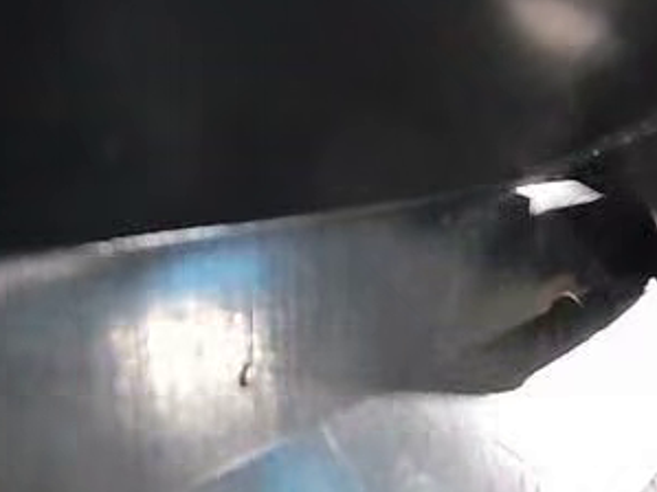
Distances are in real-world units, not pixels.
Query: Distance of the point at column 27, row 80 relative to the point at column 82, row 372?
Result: 2.6 centimeters.
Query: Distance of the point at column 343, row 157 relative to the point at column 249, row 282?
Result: 1.7 centimeters.
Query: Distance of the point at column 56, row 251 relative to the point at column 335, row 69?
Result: 3.0 centimeters.
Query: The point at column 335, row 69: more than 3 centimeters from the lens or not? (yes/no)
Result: Yes.
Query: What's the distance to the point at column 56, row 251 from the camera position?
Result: 6.6 centimeters.
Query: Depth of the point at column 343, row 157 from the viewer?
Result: 7.0 centimeters.
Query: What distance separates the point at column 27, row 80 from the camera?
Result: 5.5 centimeters.
